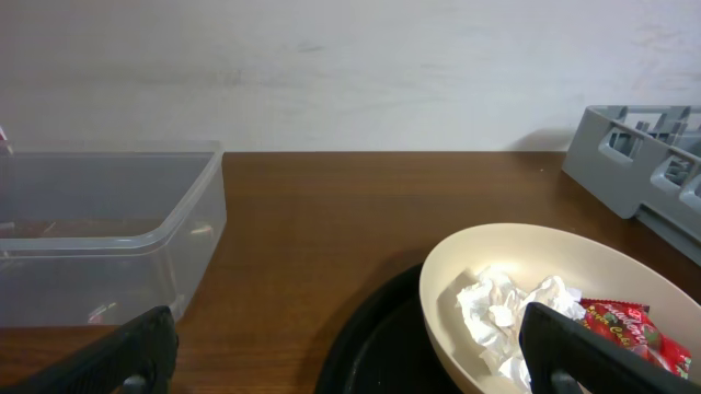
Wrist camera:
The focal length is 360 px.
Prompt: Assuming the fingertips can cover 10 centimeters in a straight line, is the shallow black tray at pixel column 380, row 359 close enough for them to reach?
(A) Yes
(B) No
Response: B

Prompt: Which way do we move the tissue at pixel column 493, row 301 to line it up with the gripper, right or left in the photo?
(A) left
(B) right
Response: A

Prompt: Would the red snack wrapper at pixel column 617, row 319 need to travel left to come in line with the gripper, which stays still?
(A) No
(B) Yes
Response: B

